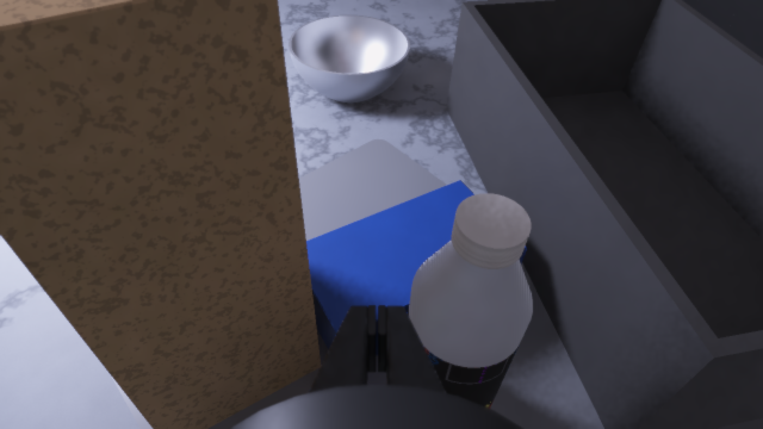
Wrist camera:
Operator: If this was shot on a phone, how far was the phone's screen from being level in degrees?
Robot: around 43°
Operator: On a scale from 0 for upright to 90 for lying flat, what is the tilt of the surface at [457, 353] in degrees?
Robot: around 0°
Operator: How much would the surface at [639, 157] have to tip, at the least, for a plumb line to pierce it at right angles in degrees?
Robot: around 0°
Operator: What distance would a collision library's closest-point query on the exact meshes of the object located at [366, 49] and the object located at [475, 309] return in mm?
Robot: around 276 mm
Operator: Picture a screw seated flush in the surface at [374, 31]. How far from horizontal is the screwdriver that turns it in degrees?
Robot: around 15°
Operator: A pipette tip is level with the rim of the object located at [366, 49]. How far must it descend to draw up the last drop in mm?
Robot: around 53 mm
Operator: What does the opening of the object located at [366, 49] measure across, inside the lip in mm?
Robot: around 122 mm
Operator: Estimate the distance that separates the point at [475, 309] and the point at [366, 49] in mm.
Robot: around 446 mm
